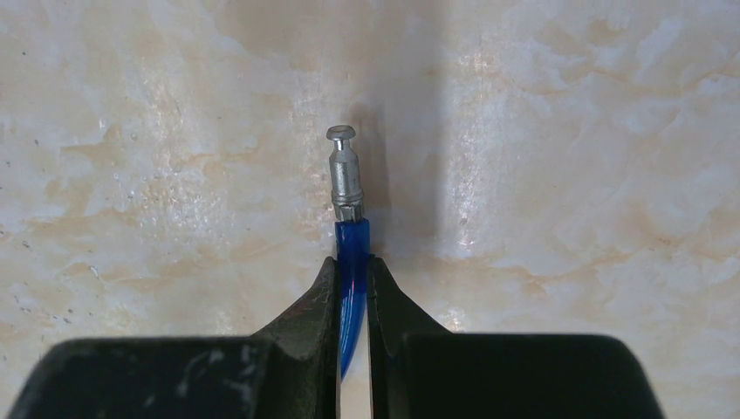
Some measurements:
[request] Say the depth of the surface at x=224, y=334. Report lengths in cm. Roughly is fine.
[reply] Close to 18 cm.
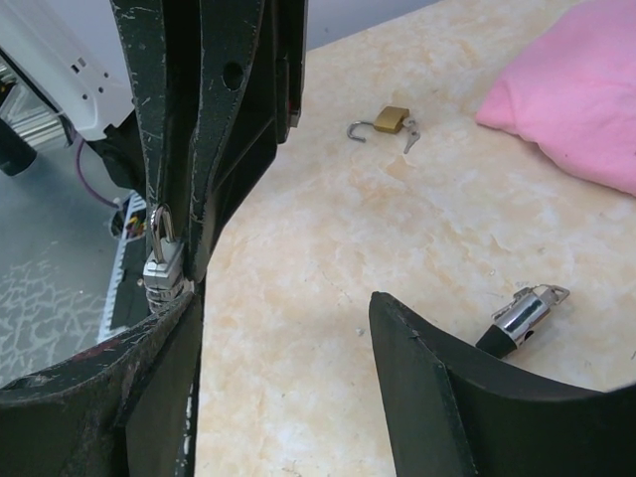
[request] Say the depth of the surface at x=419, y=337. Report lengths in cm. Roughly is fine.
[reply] Close to 10 cm.
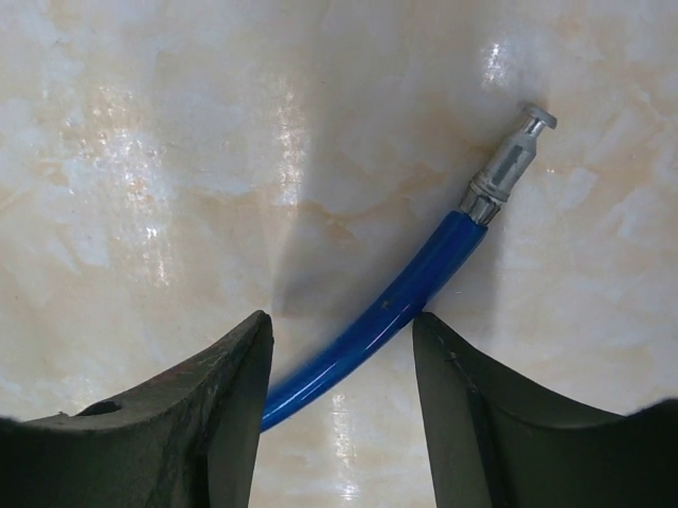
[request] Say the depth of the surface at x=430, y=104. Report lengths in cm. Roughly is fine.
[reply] Close to 12 cm.
